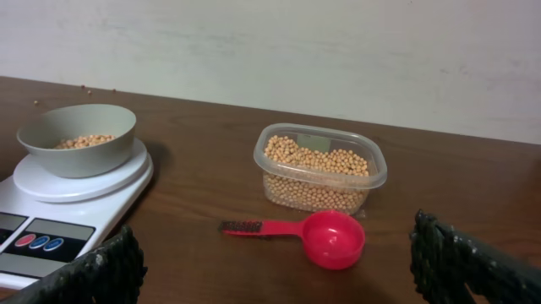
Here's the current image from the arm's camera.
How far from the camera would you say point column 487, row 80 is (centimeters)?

54.8 centimeters.

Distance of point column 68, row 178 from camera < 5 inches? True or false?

False.

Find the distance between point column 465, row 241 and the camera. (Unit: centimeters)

7.3 centimeters.

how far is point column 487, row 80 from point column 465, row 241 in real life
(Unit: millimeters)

636 millimeters.

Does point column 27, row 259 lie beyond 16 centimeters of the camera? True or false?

True.

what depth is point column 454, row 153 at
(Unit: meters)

0.527 meters.

